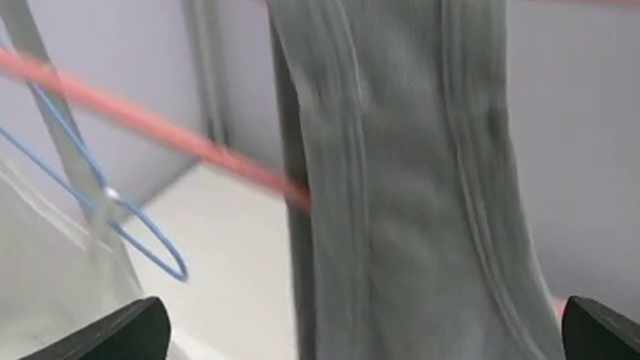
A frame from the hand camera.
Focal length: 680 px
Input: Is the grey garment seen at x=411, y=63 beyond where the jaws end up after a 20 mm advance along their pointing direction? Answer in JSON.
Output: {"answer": true}
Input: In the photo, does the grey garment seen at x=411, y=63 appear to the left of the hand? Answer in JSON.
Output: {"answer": false}
